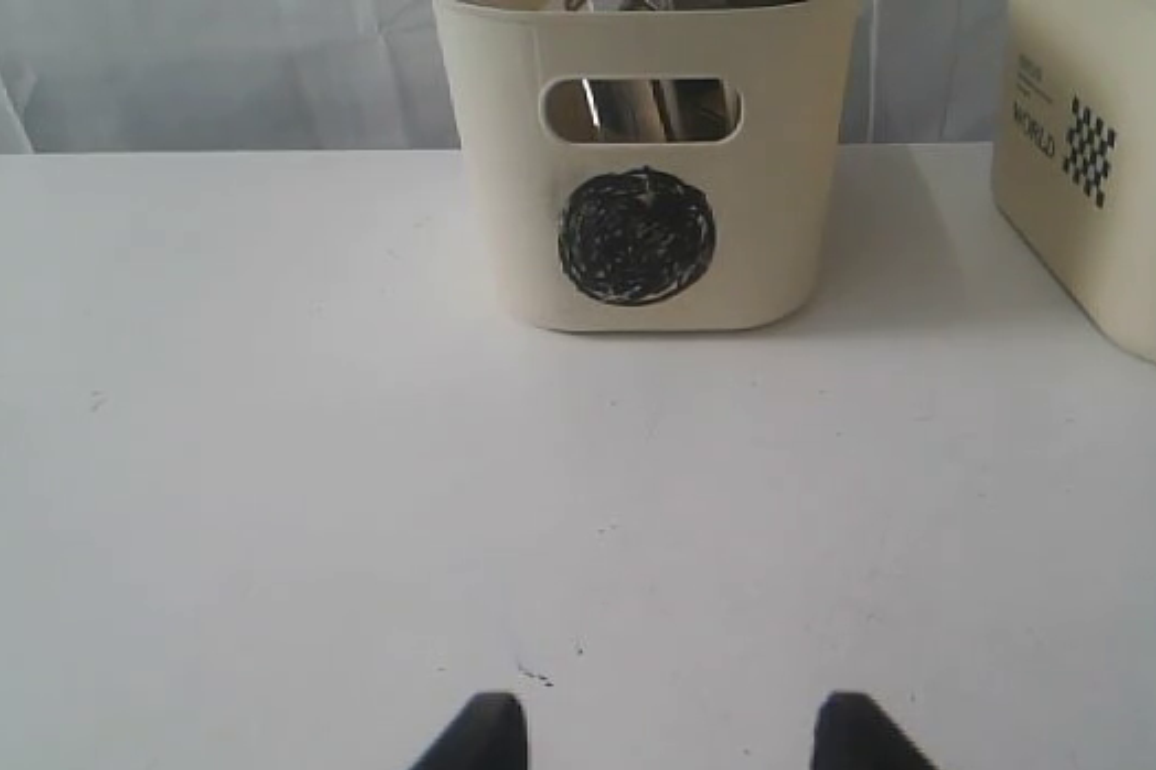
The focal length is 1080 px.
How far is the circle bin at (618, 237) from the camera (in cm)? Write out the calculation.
Actual span ~ 15.5 cm
Opposite edges: (466, 165), (832, 165)
Span in pixels = 832 - 466 = 366 px
Distance = focal length * actual span / span in pixels = 1080 * 15.5 / 366 = 45.7 cm
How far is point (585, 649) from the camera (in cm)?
34.1
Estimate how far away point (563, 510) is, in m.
0.399
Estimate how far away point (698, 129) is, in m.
0.448
